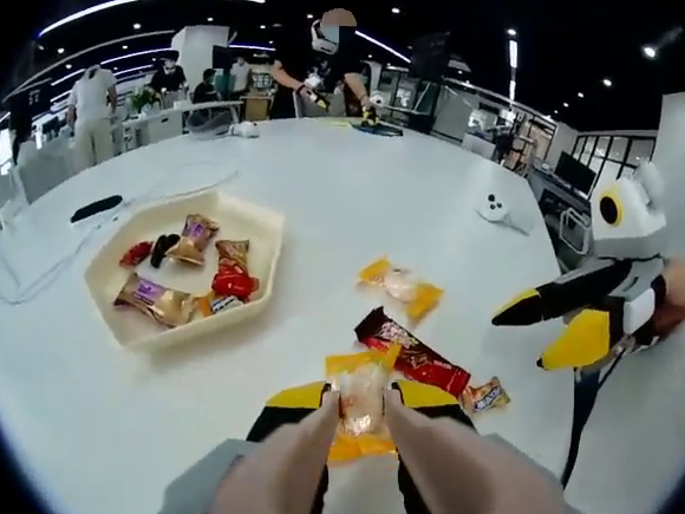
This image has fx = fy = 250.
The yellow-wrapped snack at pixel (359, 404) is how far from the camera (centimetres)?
The yellow-wrapped snack at pixel (359, 404) is at a depth of 11.1 cm.

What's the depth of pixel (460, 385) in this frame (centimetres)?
From where the picture was taken, pixel (460, 385) is about 12.6 cm away.

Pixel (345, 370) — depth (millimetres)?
The distance between the lens and pixel (345, 370) is 131 mm.

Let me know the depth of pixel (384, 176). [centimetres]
The depth of pixel (384, 176) is 41.0 cm.

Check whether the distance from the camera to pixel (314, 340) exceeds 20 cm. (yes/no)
No

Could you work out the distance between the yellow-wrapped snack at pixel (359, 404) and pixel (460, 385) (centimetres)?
A straight line from the yellow-wrapped snack at pixel (359, 404) to pixel (460, 385) would be 6.5 cm long.

